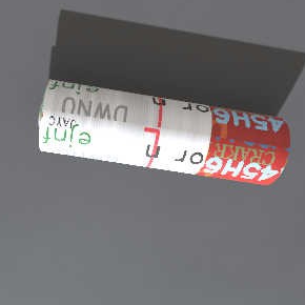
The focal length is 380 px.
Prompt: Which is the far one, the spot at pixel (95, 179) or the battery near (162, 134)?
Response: The spot at pixel (95, 179).

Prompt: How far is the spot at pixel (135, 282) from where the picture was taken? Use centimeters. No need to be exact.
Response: 18 centimeters.

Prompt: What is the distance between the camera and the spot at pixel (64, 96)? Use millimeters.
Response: 101 millimeters.

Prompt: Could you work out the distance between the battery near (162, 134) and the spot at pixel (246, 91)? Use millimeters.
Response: 33 millimeters.

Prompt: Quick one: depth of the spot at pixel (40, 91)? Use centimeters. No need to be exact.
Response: 12 centimeters.

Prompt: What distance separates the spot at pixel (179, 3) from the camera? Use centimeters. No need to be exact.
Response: 10 centimeters.

